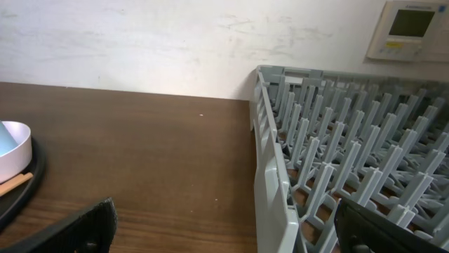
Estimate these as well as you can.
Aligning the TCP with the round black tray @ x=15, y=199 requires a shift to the left.
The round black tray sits 29.0 cm from the camera.
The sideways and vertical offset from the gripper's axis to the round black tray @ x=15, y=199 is 26.7 cm to the left and 13.6 cm down.
